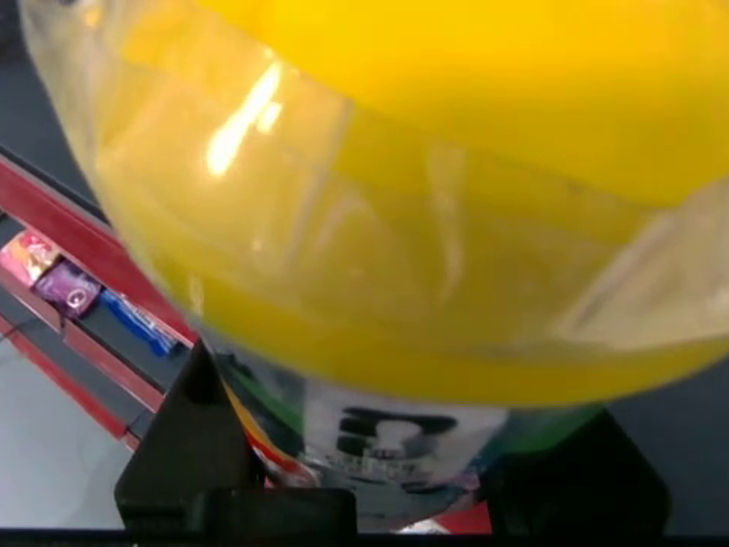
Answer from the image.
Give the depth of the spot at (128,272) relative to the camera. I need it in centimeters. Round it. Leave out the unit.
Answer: 31
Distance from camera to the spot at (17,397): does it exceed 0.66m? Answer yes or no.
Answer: Yes.
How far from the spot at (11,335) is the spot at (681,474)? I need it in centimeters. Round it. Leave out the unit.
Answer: 135
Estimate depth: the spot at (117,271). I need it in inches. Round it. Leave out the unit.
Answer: 13
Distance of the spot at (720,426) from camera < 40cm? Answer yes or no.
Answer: Yes.
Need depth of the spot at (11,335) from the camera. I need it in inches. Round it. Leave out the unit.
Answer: 45
